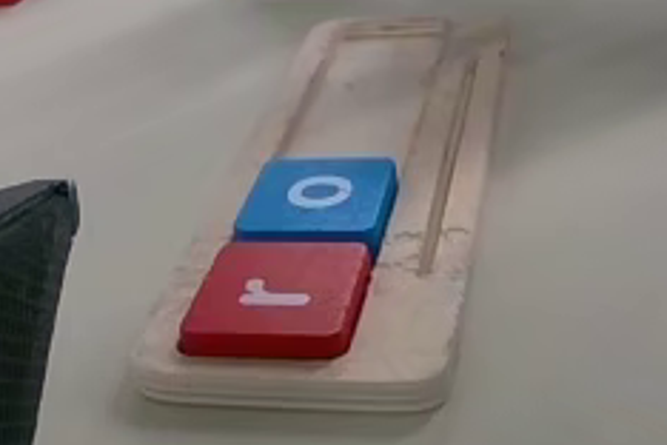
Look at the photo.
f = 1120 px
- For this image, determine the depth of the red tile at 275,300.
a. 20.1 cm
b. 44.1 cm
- a. 20.1 cm
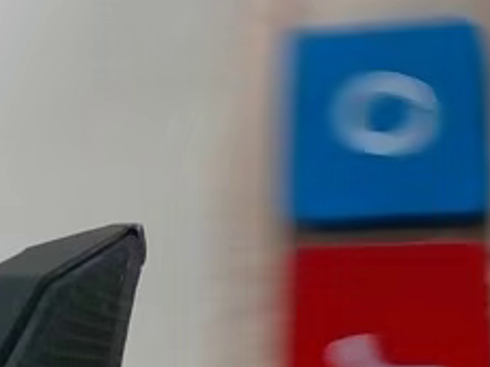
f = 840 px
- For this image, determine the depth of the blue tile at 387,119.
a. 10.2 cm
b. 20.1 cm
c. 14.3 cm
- c. 14.3 cm
